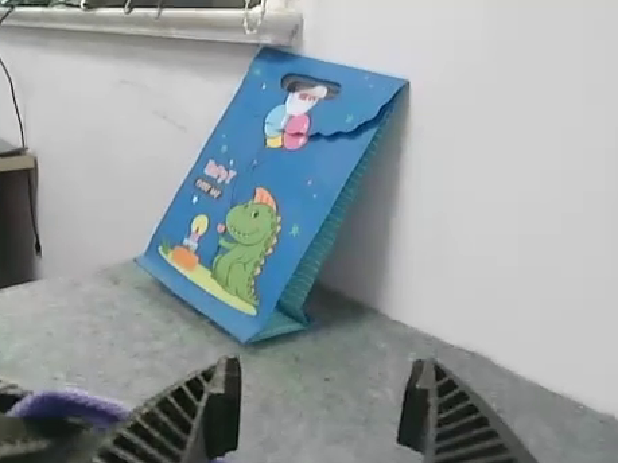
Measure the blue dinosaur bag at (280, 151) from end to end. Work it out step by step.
True size ≈ 26.7 cm
Endpoints: (210, 317), (320, 60)
Size in pixels = √((320 − 210)² + (317 − 60)²) = 280 px
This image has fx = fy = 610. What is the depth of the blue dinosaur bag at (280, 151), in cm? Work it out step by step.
Depth = focal length × true size ÷ size in pixels = 610 × 26.7 ÷ 280 = 58.2 cm
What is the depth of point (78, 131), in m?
1.013
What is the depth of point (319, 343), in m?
0.532
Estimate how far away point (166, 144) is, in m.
0.824
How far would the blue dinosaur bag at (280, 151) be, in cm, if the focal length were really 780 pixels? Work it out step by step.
Depth = focal length × true size ÷ size in pixels = 780 × 26.7 ÷ 280 = 74.4 cm
